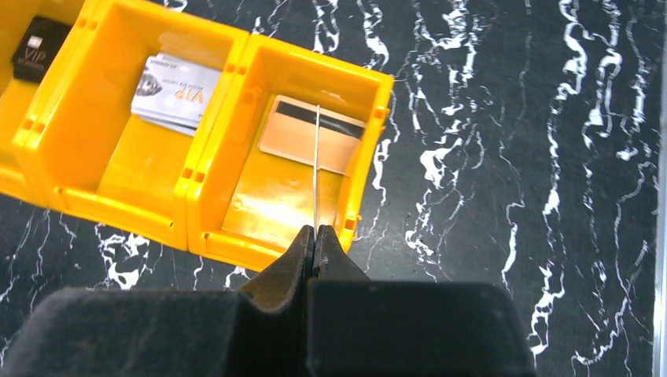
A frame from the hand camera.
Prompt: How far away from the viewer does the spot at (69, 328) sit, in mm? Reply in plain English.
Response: Measured from the camera, the spot at (69, 328) is 31mm away.

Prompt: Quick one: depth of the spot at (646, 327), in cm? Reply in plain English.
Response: From the viewpoint of this photo, the spot at (646, 327) is 32.2cm away.

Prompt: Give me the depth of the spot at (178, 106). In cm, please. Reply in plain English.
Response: The depth of the spot at (178, 106) is 31.5cm.

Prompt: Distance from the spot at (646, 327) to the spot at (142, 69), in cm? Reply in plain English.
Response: Measured point to point, the spot at (142, 69) and the spot at (646, 327) are 54.0cm apart.

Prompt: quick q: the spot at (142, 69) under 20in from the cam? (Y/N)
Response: Y

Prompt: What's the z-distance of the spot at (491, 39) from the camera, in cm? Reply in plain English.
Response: The distance from the camera to the spot at (491, 39) is 37.0cm.

